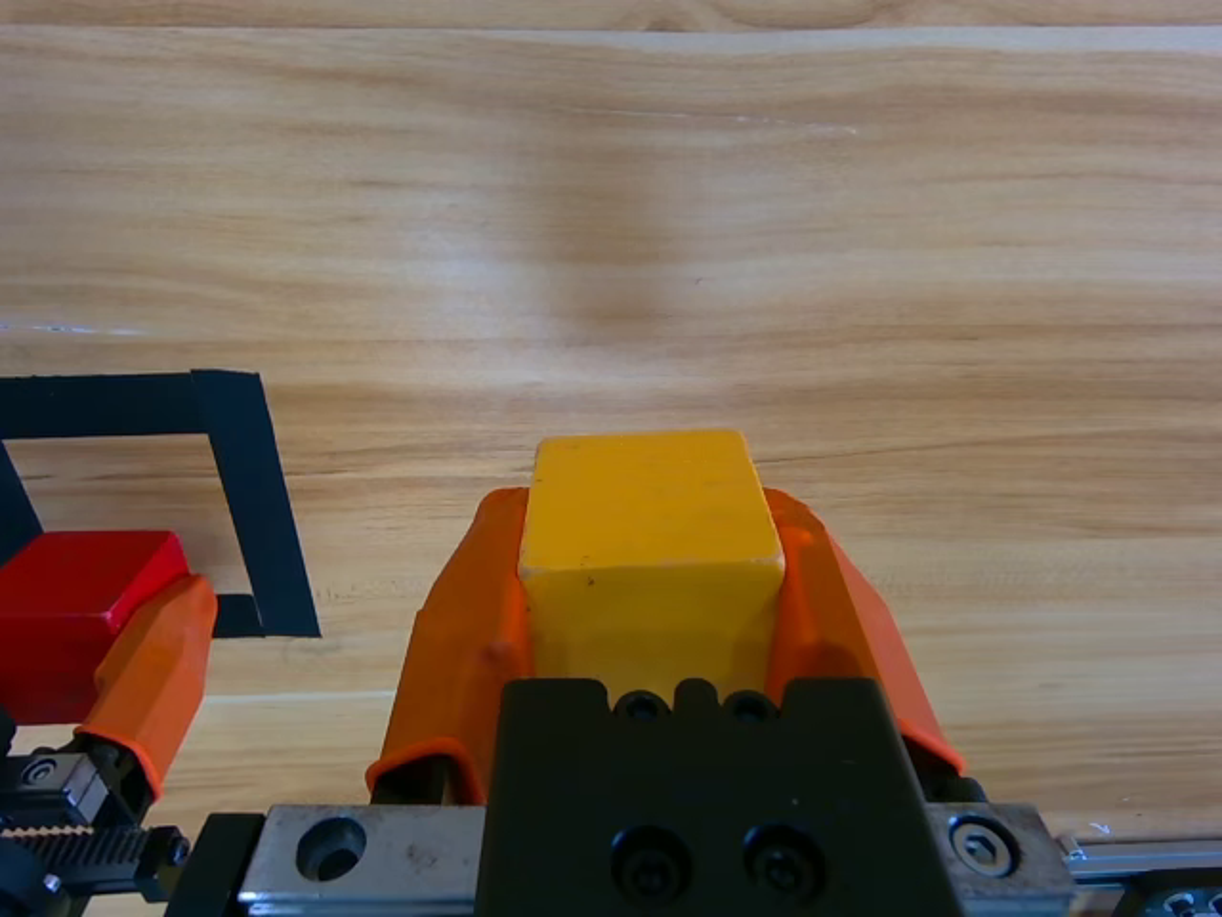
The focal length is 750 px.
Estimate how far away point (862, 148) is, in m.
0.20
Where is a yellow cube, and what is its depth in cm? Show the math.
Position in the image: (652, 568)
Opposite edges: (520, 573), (781, 560)
Size in the image = sqrt((781 - 520)^2 + (573 - 560)^2) = 261 px
Real size: about 3.9 cm
Depth = focal length * real size / size in the image = 750 * 3.9 / 261 = 11.2 cm
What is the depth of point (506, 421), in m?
0.23
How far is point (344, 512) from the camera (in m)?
0.24
